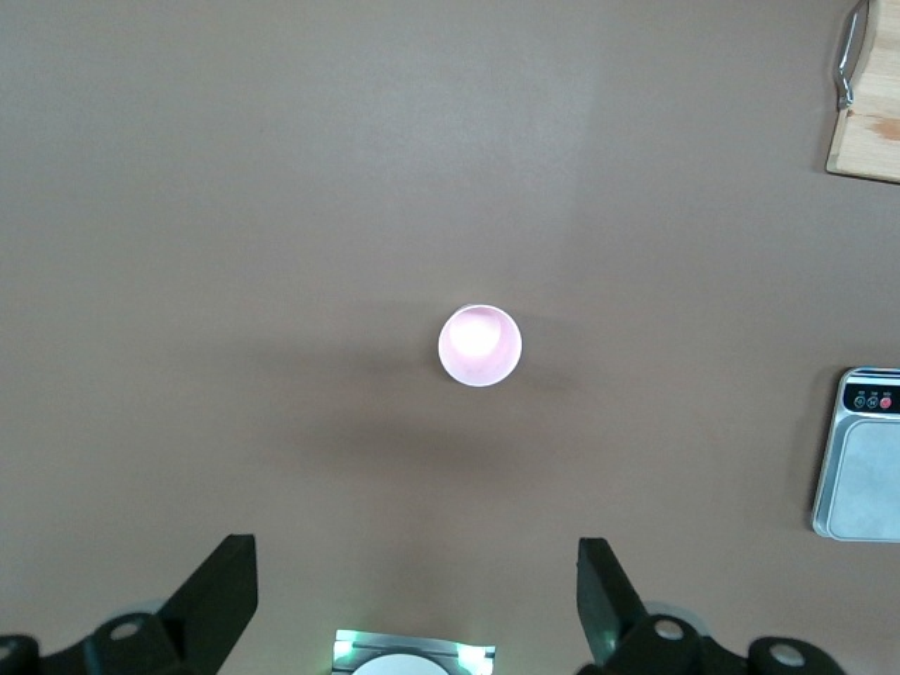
How far is the pink cup laterally from where the fingertips are (centimeters)? Answer in a sentence.

My estimate is 3.7 cm to the right.

If the hand keeps moving straight where it points, how far until the fingertips are level with the pink cup (centimeters)? Answer in a sentence.

It's 41.9 cm.

Should the gripper go up or down in the onboard camera view so it's aimed squarely at the pink cup? Answer in a sentence.

It's up.

